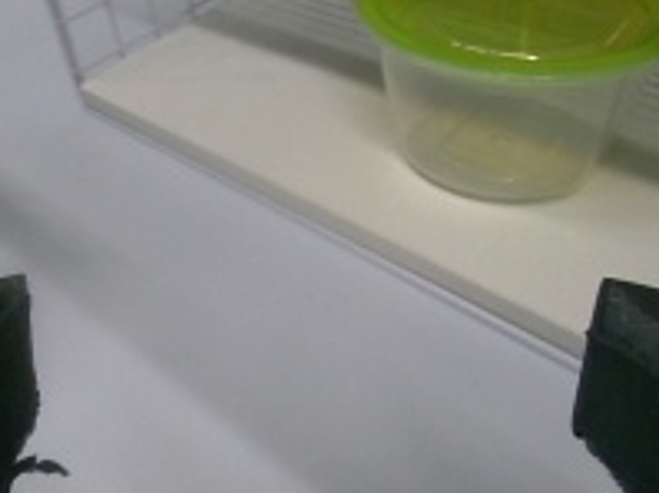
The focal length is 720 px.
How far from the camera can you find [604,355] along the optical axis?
0.095 metres

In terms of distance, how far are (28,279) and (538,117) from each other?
191 millimetres

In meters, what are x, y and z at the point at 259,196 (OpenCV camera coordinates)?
(-0.029, -0.020, 0.293)

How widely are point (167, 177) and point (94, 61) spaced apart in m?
0.120

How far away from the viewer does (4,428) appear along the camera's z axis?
8.0 centimetres

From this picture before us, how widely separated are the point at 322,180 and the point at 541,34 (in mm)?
90

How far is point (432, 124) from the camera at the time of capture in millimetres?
254

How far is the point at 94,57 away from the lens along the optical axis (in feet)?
1.291

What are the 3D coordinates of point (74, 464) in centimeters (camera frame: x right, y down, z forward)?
(-7.8, 6.7, 20.8)

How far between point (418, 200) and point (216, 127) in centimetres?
9.8

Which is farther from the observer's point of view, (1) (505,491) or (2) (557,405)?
(2) (557,405)

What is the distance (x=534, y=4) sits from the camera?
26.7 cm

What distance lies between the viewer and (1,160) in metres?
0.328

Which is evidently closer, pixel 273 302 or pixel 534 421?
pixel 534 421

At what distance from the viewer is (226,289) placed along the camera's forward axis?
0.261 meters

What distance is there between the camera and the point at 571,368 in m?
0.230

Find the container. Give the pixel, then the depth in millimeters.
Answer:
(528, 57), 217 millimeters

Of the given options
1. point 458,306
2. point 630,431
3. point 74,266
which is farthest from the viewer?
point 74,266
